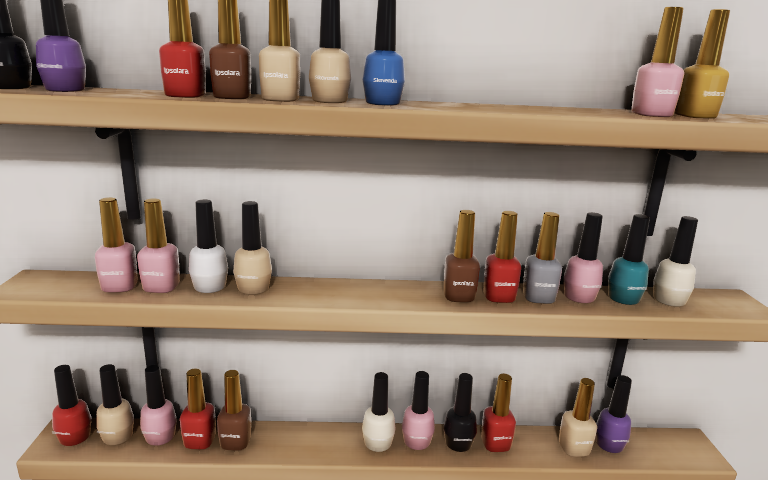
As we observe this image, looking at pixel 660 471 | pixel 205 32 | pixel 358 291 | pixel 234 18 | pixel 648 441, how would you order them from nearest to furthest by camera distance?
pixel 234 18, pixel 205 32, pixel 358 291, pixel 660 471, pixel 648 441

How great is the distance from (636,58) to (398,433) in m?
0.375

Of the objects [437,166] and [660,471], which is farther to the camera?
[660,471]

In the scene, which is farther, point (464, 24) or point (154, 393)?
point (154, 393)

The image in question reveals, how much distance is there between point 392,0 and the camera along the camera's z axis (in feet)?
1.188

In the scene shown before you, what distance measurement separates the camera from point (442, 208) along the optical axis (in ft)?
1.482

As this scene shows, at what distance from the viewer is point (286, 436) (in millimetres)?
499

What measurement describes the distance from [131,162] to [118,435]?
9.34 inches

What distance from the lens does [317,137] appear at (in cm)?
42.8

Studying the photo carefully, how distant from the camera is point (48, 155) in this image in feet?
1.404

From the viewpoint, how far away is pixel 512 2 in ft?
1.306

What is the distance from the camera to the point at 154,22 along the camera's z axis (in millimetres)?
396

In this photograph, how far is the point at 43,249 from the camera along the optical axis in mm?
455

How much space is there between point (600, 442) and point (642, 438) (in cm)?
5.0

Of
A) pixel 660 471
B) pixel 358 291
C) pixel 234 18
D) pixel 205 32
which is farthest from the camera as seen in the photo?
pixel 660 471

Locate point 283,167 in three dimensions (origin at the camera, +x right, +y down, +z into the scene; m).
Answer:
(-0.080, -0.058, 0.436)

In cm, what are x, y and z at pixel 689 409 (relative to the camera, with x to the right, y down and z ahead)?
(29.5, 16.4, 53.0)

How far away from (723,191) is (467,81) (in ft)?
0.769

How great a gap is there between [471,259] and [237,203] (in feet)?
0.635

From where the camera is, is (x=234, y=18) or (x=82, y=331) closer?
(x=234, y=18)

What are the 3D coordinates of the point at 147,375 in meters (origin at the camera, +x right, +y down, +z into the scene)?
(-0.199, 0.114, 0.462)

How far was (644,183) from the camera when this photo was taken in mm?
449

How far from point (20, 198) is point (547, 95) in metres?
0.425
